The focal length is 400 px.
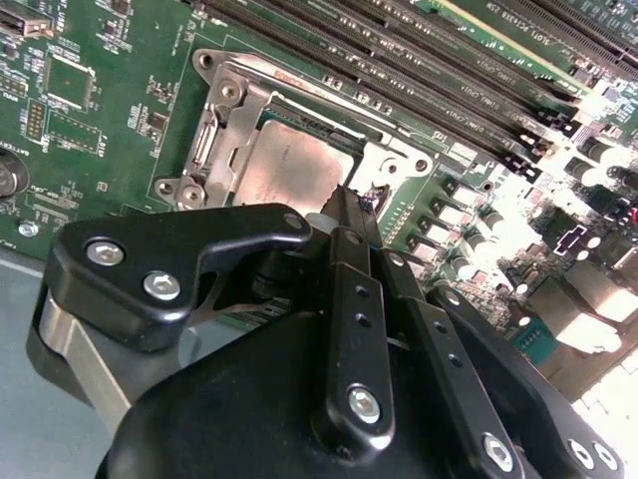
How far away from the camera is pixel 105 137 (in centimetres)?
15.8

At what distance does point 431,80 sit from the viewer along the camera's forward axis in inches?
5.71

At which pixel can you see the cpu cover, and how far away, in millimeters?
(235, 130), 150 millimeters

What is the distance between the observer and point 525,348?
0.695 ft

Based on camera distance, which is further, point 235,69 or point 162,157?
point 162,157

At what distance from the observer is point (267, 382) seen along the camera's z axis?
0.068 m

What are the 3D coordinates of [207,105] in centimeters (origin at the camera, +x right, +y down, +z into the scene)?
(-4.1, -4.9, 14.7)

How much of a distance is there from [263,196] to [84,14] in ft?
0.293

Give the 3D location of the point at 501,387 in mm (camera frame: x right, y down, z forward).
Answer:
(45, 37, 96)

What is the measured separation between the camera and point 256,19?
13.5 cm

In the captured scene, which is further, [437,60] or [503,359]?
[437,60]

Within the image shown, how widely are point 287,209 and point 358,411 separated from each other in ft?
0.219

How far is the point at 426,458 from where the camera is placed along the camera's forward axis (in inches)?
2.66

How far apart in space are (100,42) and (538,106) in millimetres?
166

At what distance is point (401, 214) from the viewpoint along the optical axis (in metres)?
0.177

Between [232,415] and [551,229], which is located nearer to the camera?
[232,415]

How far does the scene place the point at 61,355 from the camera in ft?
0.249

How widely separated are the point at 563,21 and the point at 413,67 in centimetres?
5.4
